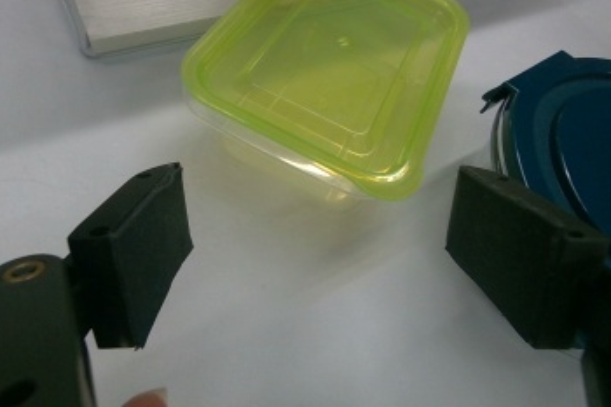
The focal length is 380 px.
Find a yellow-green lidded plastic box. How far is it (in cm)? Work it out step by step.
Position in the image: (329, 84)
Edge pixels: (208, 33), (440, 106)
Span in the image = sqrt((440 - 208)^2 + (106 - 33)^2) = 243 px
True span: about 11.2 cm
Distance = focal length * true span / span in the image = 380 * 11.2 / 243 = 17.5 cm
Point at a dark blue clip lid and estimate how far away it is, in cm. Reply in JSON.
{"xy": [596, 154], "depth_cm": 15.8}
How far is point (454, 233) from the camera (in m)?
0.11
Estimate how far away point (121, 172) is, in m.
0.18
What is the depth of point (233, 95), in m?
0.16
